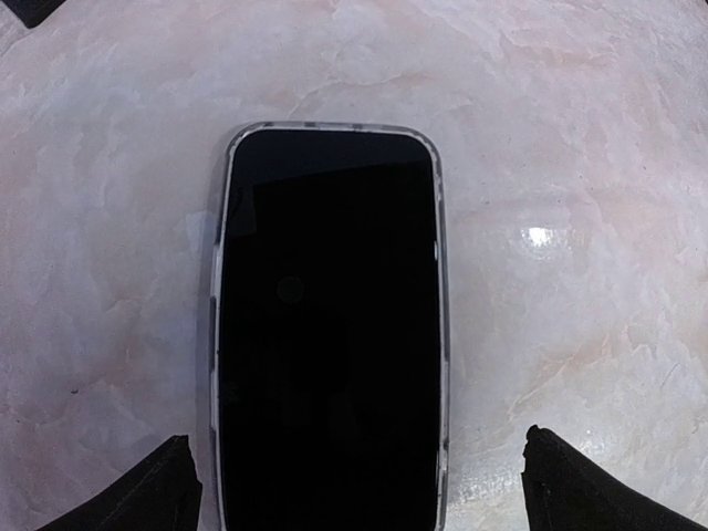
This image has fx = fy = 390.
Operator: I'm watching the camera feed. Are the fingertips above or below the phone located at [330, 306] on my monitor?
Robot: below
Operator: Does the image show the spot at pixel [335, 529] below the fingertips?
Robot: yes
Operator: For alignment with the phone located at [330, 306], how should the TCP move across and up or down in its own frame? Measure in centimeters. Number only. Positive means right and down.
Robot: -0.9, -2.2
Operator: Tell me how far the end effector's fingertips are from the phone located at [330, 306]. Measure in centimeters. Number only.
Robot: 4.8
